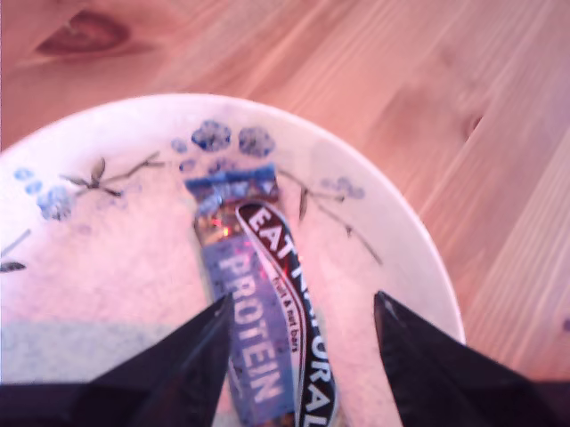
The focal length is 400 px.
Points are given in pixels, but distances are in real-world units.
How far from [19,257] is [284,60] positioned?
0.480 feet

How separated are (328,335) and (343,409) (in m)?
0.029

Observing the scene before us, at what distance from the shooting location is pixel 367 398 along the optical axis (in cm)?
16.8

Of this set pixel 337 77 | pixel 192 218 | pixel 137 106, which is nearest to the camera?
pixel 137 106

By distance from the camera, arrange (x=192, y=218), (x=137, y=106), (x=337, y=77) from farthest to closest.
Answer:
(x=337, y=77)
(x=192, y=218)
(x=137, y=106)

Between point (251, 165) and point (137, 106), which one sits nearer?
point (137, 106)

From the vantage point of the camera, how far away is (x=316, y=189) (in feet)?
0.567

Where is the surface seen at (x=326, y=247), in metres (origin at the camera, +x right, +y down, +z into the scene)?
(0.016, 0.013, 0.177)

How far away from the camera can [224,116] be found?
0.156 meters

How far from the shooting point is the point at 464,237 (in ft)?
0.678

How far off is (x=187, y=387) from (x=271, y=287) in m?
0.062

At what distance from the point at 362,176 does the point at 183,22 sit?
0.390 feet

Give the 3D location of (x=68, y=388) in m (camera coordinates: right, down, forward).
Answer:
(-0.032, 0.024, 0.058)

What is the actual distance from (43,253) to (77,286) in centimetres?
1.7

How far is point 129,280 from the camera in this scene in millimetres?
159

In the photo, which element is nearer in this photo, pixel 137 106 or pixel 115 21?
pixel 137 106

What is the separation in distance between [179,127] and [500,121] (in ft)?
0.579

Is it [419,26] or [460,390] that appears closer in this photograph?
[460,390]

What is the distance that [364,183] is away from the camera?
6.37 inches

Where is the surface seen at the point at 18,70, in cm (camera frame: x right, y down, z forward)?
(-11.9, -6.5, 17.6)

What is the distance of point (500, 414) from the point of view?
6.5 centimetres

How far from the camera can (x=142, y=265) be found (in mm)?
161

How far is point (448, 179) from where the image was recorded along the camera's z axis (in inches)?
8.34
